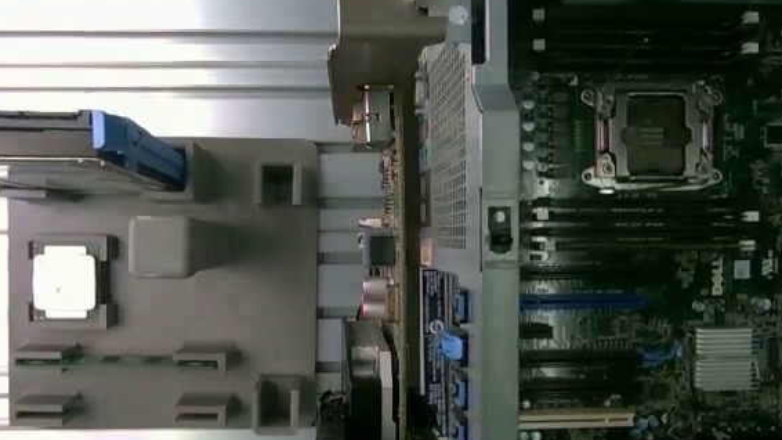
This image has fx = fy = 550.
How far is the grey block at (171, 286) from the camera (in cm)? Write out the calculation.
Actual size: about 21.8 cm
Edges: (10, 286), (317, 286)
Size in pixels = 317 - 10 = 307 px
Distance = focal length * actual size / size in pixels = 550 * 21.8 / 307 = 39.1 cm
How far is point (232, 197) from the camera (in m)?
0.389
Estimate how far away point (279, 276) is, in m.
0.393
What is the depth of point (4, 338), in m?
0.393
